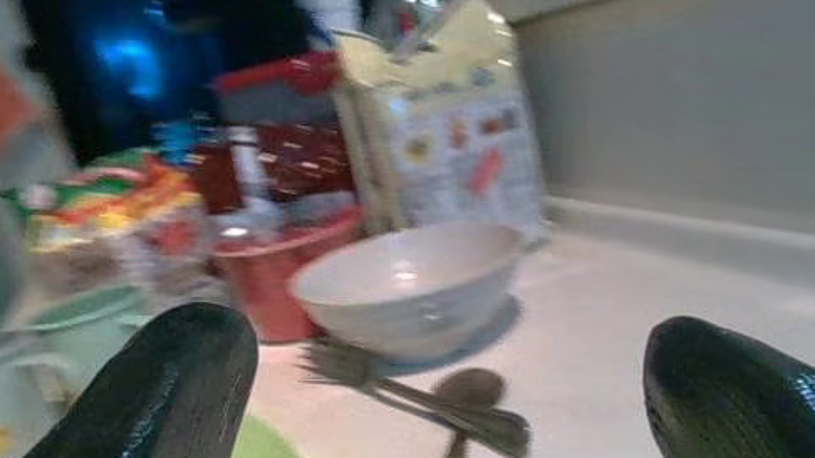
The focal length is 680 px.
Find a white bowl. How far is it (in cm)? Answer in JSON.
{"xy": [445, 299], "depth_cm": 39.2}
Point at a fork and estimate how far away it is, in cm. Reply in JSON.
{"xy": [341, 364], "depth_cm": 45.8}
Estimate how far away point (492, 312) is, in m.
0.428
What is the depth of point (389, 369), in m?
0.428
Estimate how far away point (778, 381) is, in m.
0.073
